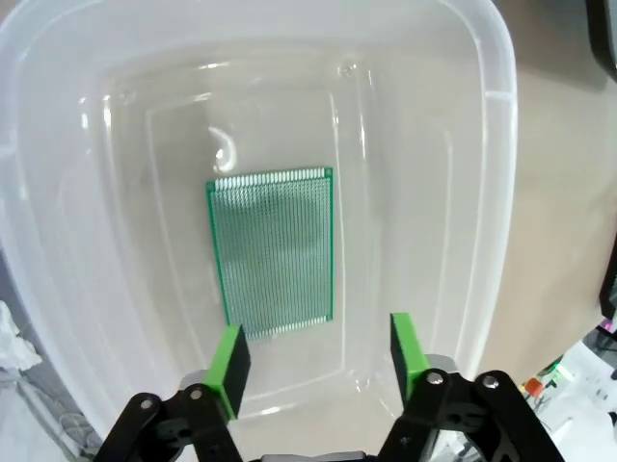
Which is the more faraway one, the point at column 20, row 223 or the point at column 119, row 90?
point at column 119, row 90
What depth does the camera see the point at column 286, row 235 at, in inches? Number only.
9.1
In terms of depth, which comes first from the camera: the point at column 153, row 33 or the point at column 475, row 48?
point at column 475, row 48
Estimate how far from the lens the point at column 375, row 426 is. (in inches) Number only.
13.8
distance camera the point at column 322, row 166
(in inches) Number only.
8.8
